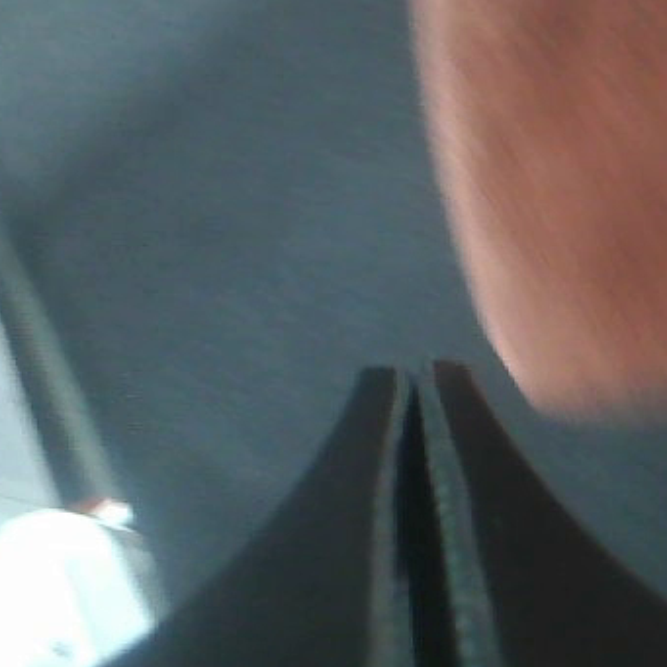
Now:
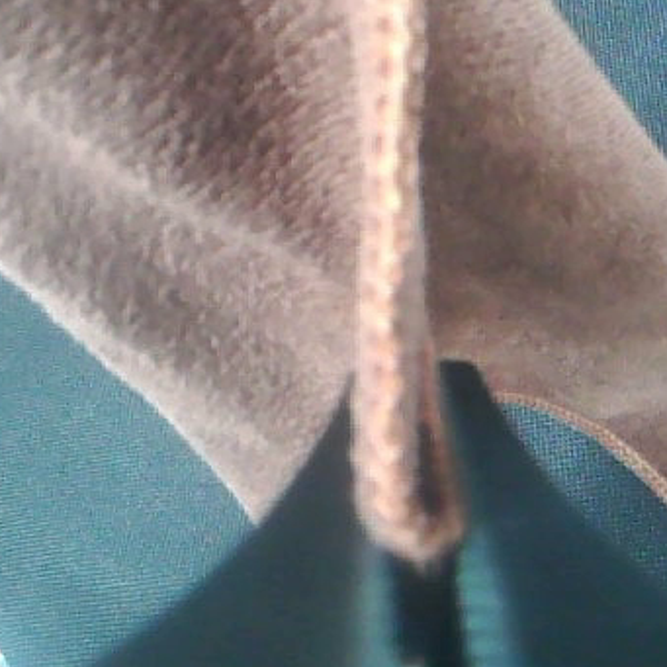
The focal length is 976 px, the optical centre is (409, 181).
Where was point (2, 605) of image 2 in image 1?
[141, 475]
